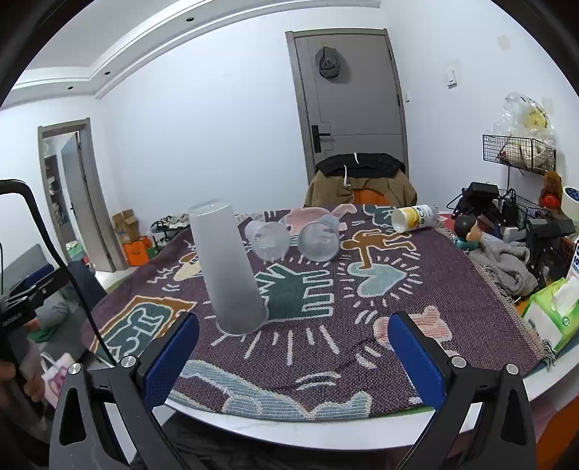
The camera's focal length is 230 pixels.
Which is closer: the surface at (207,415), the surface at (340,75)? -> surface at (207,415)
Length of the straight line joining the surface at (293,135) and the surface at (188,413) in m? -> 1.896
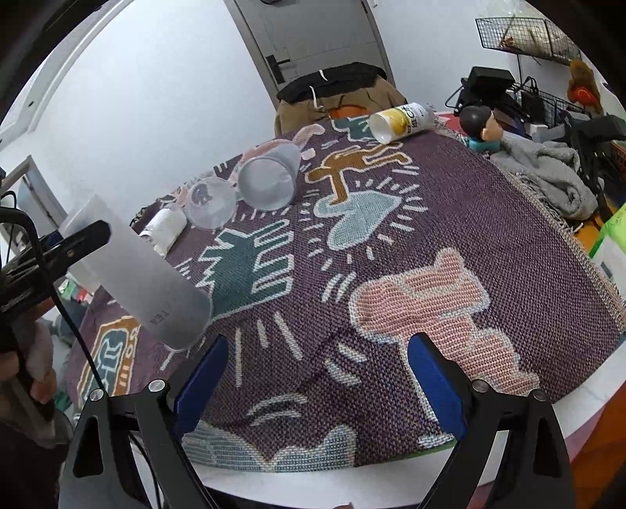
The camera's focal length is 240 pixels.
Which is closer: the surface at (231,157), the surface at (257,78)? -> surface at (257,78)
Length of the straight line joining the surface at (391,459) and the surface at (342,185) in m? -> 0.327
